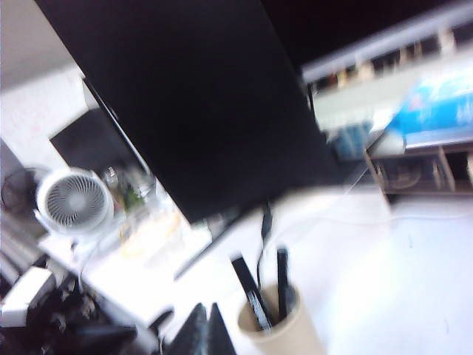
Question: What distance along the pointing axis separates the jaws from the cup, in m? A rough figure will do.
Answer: 0.14 m

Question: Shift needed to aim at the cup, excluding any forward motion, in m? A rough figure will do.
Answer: Right: 0.06 m, then down: 0.23 m

